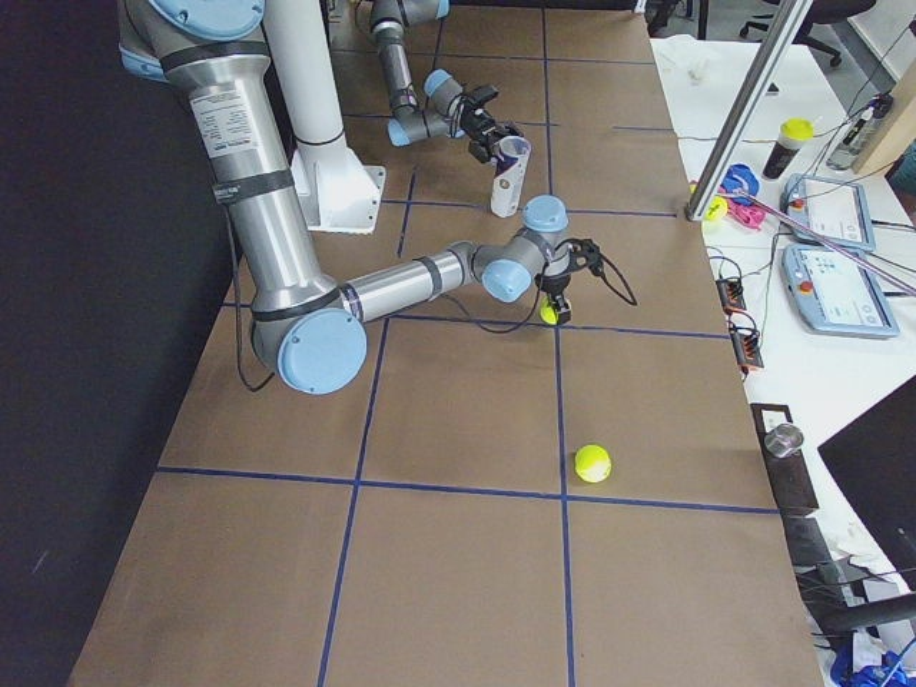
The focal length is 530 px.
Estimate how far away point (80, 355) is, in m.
0.92
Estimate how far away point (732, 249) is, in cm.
152.8
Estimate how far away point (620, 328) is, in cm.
123.9
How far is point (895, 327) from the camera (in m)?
1.33
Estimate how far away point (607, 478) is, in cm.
102.4
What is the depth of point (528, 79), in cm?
185.9
